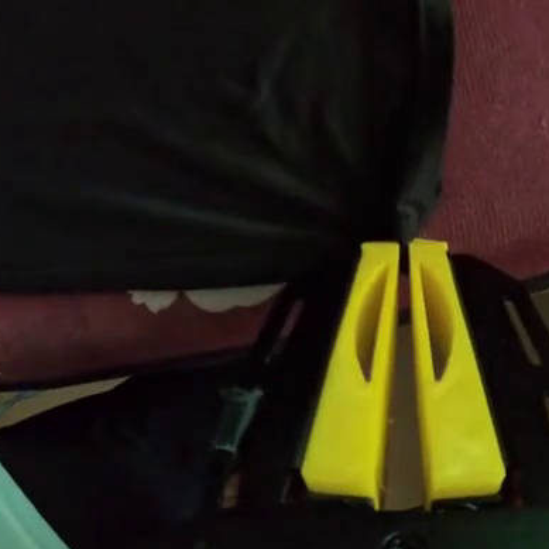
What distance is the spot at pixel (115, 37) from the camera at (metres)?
0.212 m or so.

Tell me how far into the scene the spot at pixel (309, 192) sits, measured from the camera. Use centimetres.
19.3 cm, roughly.

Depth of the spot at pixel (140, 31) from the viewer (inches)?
Somewhere near 8.1 in.

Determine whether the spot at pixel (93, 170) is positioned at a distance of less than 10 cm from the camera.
No

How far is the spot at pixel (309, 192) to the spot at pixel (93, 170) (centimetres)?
Close to 13.6 cm.

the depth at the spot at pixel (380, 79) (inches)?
It's about 6.7 in away.

